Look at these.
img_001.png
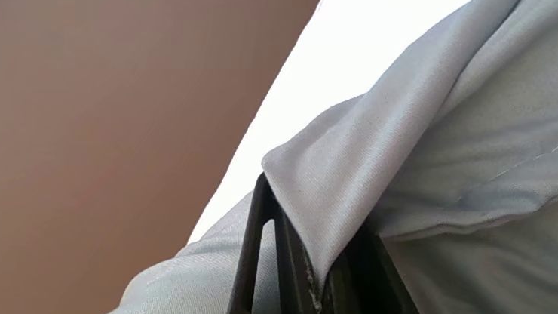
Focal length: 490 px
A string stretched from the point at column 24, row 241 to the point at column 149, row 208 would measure 0.4 m.
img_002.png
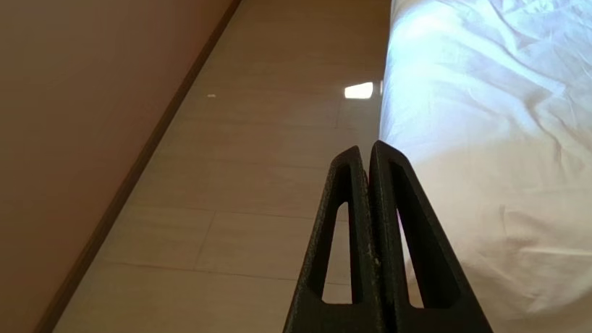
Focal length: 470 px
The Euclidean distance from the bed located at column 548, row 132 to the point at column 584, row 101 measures 0.1 m.
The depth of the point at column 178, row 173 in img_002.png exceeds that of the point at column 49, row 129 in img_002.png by 0.4 m.
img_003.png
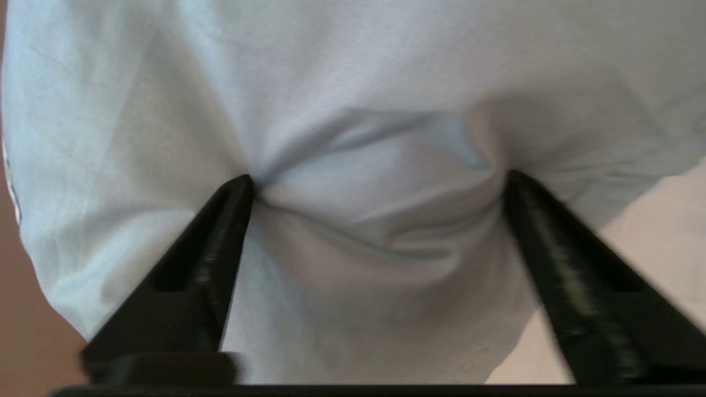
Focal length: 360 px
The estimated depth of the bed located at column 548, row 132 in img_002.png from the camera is 0.6 m.
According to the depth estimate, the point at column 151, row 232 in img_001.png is 1.8 m from the camera.
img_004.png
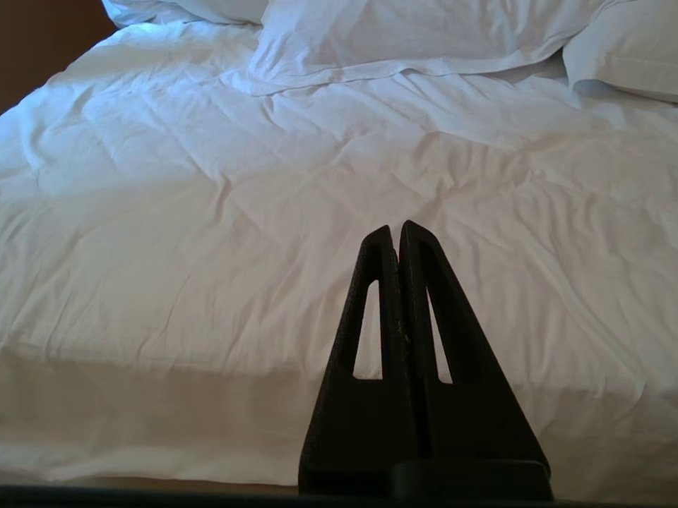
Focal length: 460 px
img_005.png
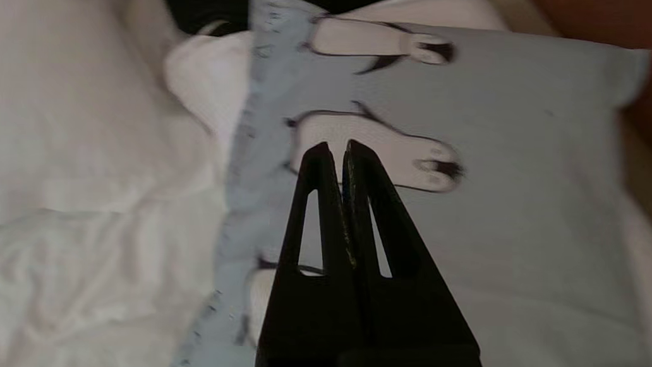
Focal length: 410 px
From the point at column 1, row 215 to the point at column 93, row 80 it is 0.2 m.
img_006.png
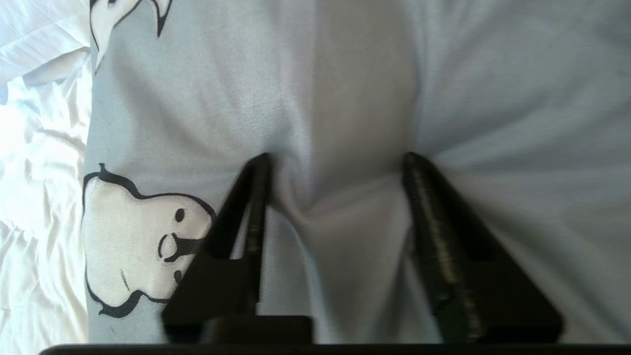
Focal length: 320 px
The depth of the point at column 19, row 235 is 0.6 m.
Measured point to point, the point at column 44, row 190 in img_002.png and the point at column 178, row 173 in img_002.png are 0.5 m apart.
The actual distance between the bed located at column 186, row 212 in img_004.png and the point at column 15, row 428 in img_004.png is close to 0.4 m.
